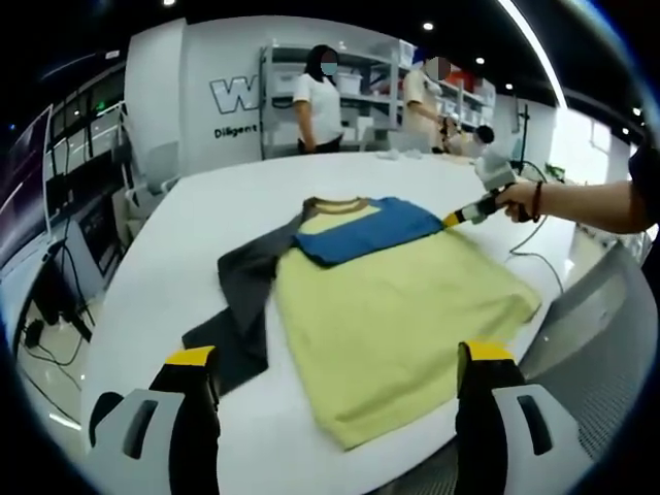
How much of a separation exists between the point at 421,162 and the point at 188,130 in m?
2.452

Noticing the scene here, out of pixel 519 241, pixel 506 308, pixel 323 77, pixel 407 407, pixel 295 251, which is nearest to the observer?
pixel 407 407

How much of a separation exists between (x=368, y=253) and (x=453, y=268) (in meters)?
0.132

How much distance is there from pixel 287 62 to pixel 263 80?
36.1 centimetres

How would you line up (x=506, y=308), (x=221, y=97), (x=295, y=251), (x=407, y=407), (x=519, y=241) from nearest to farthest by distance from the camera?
(x=407, y=407), (x=506, y=308), (x=295, y=251), (x=519, y=241), (x=221, y=97)

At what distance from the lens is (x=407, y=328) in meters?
0.208

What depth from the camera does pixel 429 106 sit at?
136.1 centimetres

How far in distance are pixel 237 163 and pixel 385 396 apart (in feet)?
9.022

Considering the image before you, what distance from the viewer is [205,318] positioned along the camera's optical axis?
0.702ft

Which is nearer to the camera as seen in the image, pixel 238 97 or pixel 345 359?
pixel 345 359

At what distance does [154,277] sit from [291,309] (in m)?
0.246

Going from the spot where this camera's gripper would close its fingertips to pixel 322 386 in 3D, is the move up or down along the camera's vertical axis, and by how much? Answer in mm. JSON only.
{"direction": "down", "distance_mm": 66}

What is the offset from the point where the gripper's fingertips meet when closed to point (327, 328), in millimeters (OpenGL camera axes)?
(-5, -32, -87)

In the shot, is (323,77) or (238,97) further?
(238,97)

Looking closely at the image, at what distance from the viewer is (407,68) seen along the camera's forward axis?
2029mm

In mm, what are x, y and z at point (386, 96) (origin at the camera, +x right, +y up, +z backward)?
(645, 1906, -2244)

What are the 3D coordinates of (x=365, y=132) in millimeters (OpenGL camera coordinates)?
(279, 1053, -1807)

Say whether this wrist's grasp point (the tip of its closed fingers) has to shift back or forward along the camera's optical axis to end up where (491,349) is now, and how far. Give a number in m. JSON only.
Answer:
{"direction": "back", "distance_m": 0.049}

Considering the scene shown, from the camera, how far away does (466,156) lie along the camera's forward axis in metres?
1.647

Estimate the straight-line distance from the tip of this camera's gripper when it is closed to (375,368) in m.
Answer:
0.083

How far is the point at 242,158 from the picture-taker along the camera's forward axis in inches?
91.91

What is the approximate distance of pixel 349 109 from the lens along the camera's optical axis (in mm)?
2580

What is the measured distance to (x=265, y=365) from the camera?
17.3 cm

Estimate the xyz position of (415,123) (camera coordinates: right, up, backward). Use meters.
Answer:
(0.616, 0.957, -1.418)

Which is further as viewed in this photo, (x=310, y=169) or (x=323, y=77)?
(x=323, y=77)

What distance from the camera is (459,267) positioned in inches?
11.58

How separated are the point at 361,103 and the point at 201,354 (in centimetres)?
329.9
